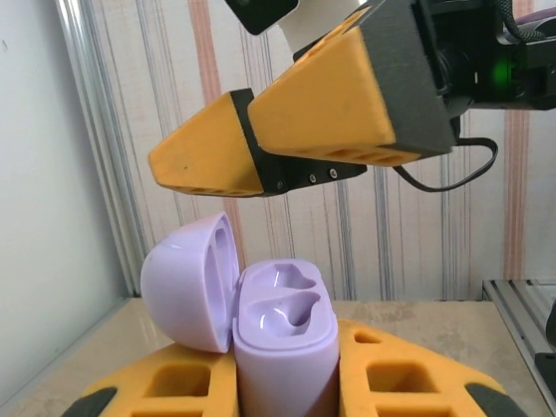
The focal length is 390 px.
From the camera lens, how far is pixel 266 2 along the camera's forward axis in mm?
186

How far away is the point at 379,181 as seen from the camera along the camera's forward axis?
0.72 m

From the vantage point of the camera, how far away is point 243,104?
0.22m

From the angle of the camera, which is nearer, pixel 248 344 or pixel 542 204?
pixel 248 344

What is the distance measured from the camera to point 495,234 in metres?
0.70

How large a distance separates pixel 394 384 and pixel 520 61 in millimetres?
223

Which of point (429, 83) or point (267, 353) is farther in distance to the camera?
point (429, 83)

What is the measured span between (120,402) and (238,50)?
0.72 meters

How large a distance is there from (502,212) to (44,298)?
86.0 centimetres

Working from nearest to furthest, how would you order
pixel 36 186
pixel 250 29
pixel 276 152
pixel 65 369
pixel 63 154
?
pixel 276 152 → pixel 250 29 → pixel 65 369 → pixel 36 186 → pixel 63 154

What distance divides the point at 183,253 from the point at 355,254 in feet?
2.37

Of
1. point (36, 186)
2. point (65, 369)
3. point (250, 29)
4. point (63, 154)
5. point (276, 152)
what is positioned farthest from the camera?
point (63, 154)

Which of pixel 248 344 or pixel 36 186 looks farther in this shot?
pixel 36 186

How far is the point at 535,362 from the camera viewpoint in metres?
0.51

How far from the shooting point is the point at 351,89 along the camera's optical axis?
0.11m

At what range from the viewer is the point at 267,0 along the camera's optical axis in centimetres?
18.5

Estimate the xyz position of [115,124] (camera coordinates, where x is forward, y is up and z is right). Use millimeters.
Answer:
(808, 173, -338)

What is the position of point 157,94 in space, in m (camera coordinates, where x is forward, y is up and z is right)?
(0.768, 0.226, -0.237)

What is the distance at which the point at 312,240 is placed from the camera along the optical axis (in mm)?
785

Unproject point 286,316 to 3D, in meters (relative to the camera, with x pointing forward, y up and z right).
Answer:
(0.078, -0.021, 0.002)

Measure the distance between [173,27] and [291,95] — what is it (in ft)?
2.33

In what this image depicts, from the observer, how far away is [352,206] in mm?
744

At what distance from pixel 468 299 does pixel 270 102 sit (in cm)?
76.2
